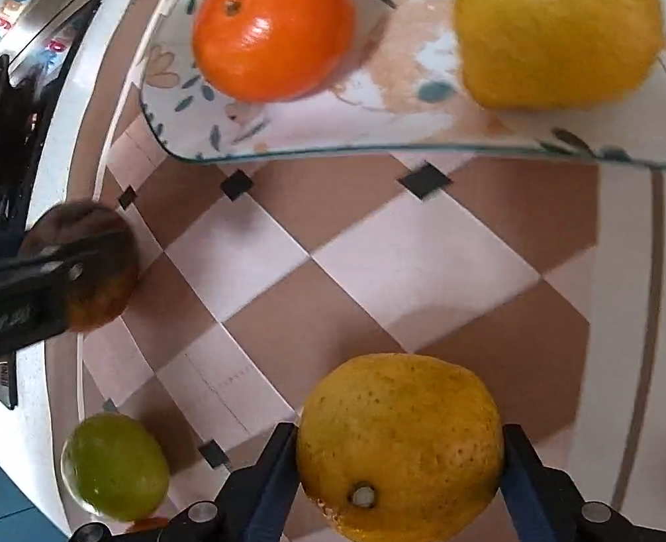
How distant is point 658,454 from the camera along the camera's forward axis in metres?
0.093

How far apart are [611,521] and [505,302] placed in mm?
78

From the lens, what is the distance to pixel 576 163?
11.8 centimetres

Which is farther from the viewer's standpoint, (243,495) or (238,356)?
(238,356)

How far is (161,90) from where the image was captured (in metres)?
0.174

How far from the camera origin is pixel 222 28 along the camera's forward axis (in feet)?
0.388

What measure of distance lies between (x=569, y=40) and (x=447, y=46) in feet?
0.224

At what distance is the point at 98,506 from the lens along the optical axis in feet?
0.453

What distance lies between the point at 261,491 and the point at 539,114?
130mm

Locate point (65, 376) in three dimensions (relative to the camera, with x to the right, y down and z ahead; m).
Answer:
(-0.183, 0.061, 0.227)

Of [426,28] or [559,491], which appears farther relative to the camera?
[426,28]

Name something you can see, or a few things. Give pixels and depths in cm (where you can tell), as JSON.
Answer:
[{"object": "plate", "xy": [401, 121], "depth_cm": 12.8}, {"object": "yellow-orange citrus fruit", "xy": [397, 450], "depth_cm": 7.9}, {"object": "brown apple", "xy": [93, 248], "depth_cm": 14.0}, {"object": "green fruit", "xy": [113, 467], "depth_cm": 14.4}, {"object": "partly hidden orange", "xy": [152, 522]}]

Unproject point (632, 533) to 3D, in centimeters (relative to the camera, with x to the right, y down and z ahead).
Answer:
(5.6, 4.9, 5.0)

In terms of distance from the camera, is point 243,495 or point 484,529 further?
point 484,529

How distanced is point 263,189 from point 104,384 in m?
0.145

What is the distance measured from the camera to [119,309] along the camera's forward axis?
0.173 meters

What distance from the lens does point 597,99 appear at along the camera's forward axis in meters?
0.084

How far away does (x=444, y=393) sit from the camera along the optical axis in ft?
0.290
